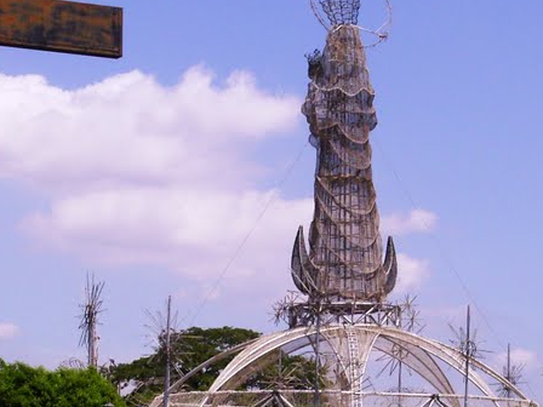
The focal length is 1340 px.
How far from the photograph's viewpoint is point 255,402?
73.8 meters

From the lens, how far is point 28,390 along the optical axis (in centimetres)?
5185

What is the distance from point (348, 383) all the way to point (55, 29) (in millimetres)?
61486

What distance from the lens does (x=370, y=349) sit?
7801 cm

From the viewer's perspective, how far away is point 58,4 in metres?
14.7

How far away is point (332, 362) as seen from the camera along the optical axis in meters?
76.9

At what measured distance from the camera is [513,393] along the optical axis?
77.9m

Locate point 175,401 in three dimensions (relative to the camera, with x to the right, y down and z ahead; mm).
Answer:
(-5656, 11626, 78223)

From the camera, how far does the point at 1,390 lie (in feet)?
171

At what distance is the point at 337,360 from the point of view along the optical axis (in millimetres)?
75917

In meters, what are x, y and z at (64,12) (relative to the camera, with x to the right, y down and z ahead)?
(-2.22, -2.05, 14.71)

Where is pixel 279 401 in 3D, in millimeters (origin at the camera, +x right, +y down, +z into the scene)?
(429, 10890, 73130)

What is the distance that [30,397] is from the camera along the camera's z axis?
2034 inches
